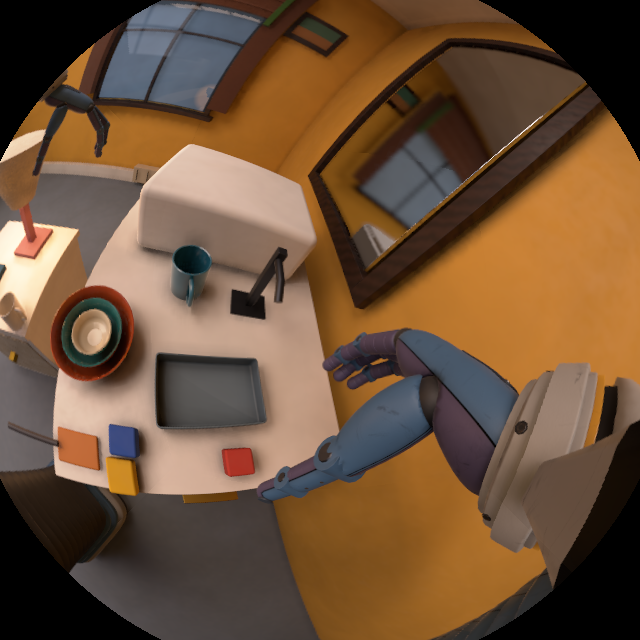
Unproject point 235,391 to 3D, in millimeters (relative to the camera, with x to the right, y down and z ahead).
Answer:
(-165, 140, 383)

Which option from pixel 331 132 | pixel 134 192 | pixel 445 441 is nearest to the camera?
pixel 445 441

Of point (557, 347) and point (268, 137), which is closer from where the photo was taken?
point (557, 347)

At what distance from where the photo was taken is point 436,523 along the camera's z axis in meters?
0.300

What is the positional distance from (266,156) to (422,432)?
2.355m

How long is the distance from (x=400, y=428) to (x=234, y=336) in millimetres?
434

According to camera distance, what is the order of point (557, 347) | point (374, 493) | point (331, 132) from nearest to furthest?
point (557, 347) → point (374, 493) → point (331, 132)

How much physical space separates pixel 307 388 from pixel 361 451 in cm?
42.9

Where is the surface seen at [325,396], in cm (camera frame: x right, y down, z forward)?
(1.4, 18.9, 51.0)

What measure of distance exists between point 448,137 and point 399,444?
2.439 ft

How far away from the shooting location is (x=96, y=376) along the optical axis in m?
0.207

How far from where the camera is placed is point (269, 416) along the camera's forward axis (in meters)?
0.401

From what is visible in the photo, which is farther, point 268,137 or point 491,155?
point 268,137

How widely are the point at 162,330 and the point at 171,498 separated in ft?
3.302

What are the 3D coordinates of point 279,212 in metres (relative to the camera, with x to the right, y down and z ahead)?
(-0.098, -0.261, 0.473)

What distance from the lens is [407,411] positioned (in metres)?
0.073

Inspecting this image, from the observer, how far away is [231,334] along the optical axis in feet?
1.458

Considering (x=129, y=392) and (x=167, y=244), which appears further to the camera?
(x=167, y=244)

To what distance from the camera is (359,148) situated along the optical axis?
718mm

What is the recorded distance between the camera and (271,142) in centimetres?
152.6

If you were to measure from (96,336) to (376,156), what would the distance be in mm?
972

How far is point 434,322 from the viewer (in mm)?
455

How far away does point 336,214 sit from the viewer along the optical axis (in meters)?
0.748
